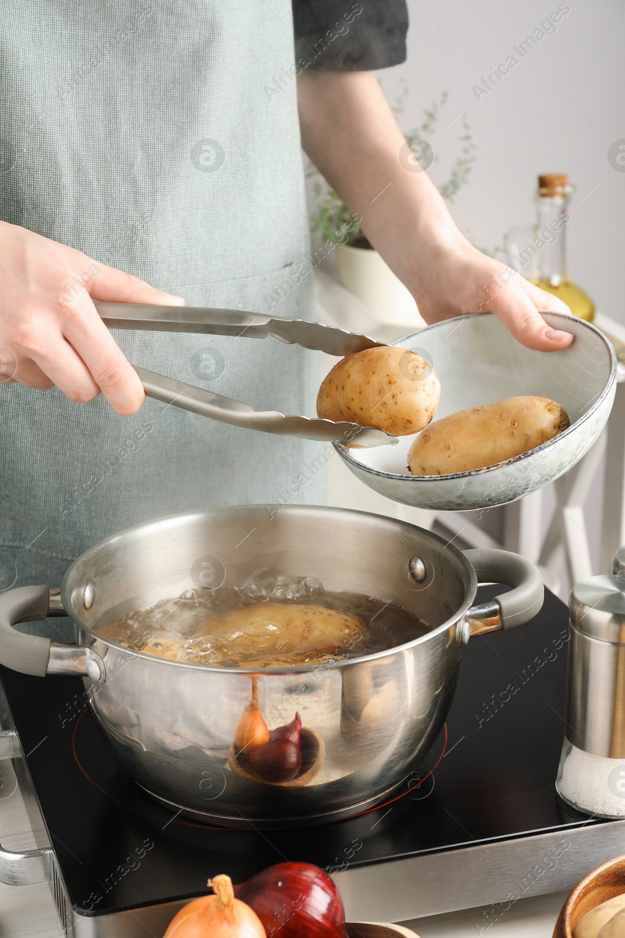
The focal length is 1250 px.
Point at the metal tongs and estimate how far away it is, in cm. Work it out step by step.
Pixel: (245, 330)
Edge pixels: (95, 308), (396, 440)
Apparent size = sqrt((396 - 95)^2 + (440 - 308)^2) = 329 px
Physical size: about 17.7 cm
Depth = focal length * physical size / apparent size = 1250 * 17.7 / 329 = 67.2 cm
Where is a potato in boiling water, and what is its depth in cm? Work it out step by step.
Pixel: (282, 631)
Edge pixels: (196, 632), (365, 631)
Apparent size = sqrt((365 - 196)^2 + (632 - 631)^2) = 169 px
Physical size: about 9.0 cm
Depth = focal length * physical size / apparent size = 1250 * 9.0 / 169 = 66.6 cm
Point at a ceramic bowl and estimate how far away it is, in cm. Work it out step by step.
Pixel: (493, 380)
Edge pixels: (369, 487), (608, 341)
Apparent size = sqrt((608 - 369)^2 + (487 - 341)^2) = 280 px
Physical size: about 16.9 cm
Depth = focal length * physical size / apparent size = 1250 * 16.9 / 280 = 75.4 cm
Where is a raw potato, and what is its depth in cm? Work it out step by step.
Pixel: (486, 436)
Edge pixels: (408, 459), (565, 412)
Apparent size = sqrt((565 - 408)^2 + (459 - 412)^2) = 164 px
Physical size: about 9.5 cm
Depth = focal length * physical size / apparent size = 1250 * 9.5 / 164 = 72.4 cm
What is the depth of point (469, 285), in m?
0.81
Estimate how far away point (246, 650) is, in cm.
64.8
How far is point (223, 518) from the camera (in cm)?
71.3
